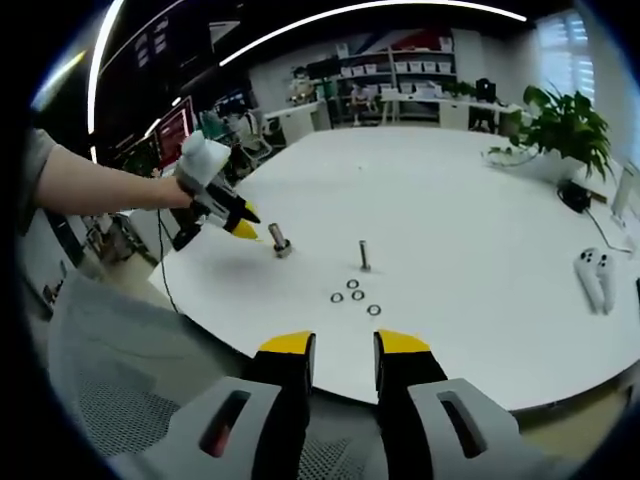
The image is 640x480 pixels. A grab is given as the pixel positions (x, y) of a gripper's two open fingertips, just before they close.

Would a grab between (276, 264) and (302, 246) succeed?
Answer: No

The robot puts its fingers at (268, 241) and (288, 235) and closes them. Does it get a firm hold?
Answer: Yes

